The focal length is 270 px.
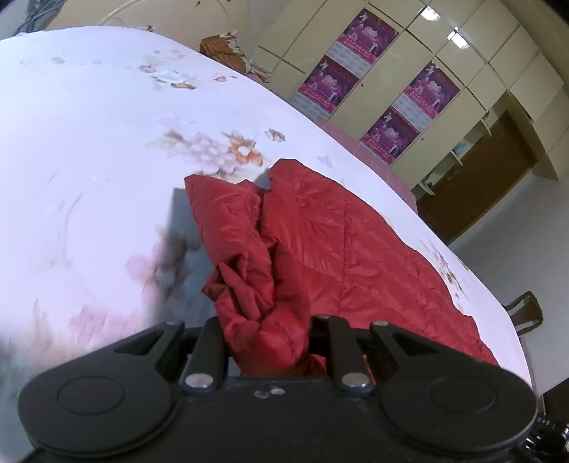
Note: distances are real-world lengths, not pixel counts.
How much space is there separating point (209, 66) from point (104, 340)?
580 mm

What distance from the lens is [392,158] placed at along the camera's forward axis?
2299 mm

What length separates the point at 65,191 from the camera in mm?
147

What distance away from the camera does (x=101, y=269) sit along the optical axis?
0.139 metres

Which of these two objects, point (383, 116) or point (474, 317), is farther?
point (383, 116)

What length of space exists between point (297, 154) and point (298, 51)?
221.0cm

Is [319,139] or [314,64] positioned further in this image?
[314,64]

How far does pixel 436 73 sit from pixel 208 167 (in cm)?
247.4

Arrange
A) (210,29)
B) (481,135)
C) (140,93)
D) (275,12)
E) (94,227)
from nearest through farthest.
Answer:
(94,227) < (140,93) < (210,29) < (275,12) < (481,135)

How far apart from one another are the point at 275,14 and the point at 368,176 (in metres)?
2.159

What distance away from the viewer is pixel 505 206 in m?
2.415

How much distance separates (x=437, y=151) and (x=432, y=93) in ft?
1.840

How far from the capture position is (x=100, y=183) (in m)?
0.171

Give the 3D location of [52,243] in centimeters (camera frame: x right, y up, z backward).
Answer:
(-14.5, -0.1, -12.3)

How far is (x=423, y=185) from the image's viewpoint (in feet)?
8.077

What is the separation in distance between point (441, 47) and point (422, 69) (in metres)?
0.312

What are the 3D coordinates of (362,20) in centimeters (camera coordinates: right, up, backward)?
(72.5, 192.4, -161.6)

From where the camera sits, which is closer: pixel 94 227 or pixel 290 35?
pixel 94 227

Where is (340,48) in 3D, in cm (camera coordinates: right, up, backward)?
(54.3, 170.2, -184.8)

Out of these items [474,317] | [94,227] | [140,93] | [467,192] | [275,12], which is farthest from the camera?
[467,192]

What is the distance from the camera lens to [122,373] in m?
0.059

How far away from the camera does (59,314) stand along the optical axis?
106mm

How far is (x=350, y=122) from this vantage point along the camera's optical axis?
2.231m
